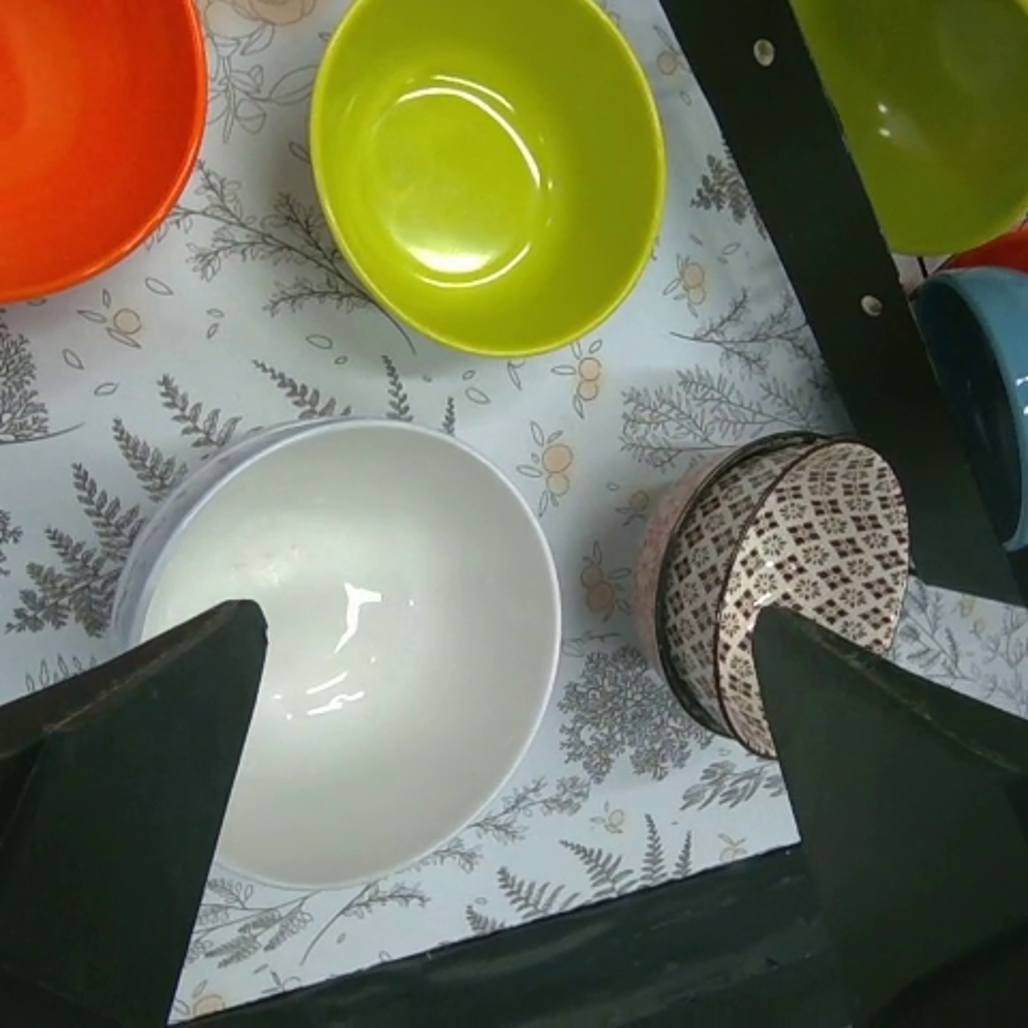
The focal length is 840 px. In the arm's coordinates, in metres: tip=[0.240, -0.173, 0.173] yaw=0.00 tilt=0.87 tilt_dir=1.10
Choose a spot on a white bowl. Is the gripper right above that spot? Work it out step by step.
White bowl: pixel (390, 555)
Spot straight below the gripper: (326, 536)
Offset right in the picture ~ 0.019 m
Offset up in the picture ~ -0.007 m
Picture right, in the arm's axes = (cos(yaw), sin(yaw)) = (cos(0.00), sin(0.00)) = (1.000, 0.000)
Picture up, in the arm's axes = (-sin(yaw), cos(yaw)) = (0.000, 1.000)
Move = offset right * picture right + offset up * picture up = 0.019 * (1.000, 0.000) + (-0.007) * (0.000, 1.000) = (0.019, -0.007) m
Goal = tip + move = (0.240, -0.173) + (0.019, -0.007) = (0.259, -0.180) m
Length of the move = sqrt(0.019**2 + (-0.007)**2) = 0.02025 m
Lined up (within 0.02 m)? 0.02025 >= 0.02, so no
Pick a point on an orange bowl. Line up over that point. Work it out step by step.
Orange bowl: pixel (24, 133)
Spot straight below the gripper: (326, 536)
Offset right in the picture ~ -0.073 m
Offset up in the picture ~ 0.108 m
Picture right, in the arm's axes = (cos(yaw), sin(yaw)) = (cos(0.00), sin(0.00)) = (1.000, 0.000)
Picture up, in the arm's axes = (-sin(yaw), cos(yaw)) = (0.000, 1.000)
Move = offset right * picture right + offset up * picture up = -0.073 * (1.000, 0.000) + 0.108 * (0.000, 1.000) = (-0.073, 0.108) m
Goal = tip + move = (0.240, -0.173) + (-0.073, 0.108) = (0.167, -0.065) m
Length of the move = sqrt((-0.073)**2 + 0.108**2) = 0.130 m
Lined up before moving (within 0.02 m)? 0.130 >= 0.02, so no
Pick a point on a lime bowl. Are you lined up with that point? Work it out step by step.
Lime bowl: pixel (491, 140)
Spot straight below the gripper: (326, 536)
Offset right in the picture ~ 0.064 m
Offset up in the picture ~ 0.128 m
Picture right, in the arm's axes = (cos(yaw), sin(yaw)) = (cos(0.00), sin(0.00)) = (1.000, 0.000)
Picture up, in the arm's axes = (-sin(yaw), cos(yaw)) = (0.000, 1.000)
Move = offset right * picture right + offset up * picture up = 0.064 * (1.000, 0.000) + 0.128 * (0.000, 1.000) = (0.064, 0.128) m
Goal = tip + move = (0.240, -0.173) + (0.064, 0.128) = (0.304, -0.045) m
Length of the move = sqrt(0.064**2 + 0.128**2) = 0.143 m
Lined up (within 0.02 m)? 0.143 >= 0.02, so no
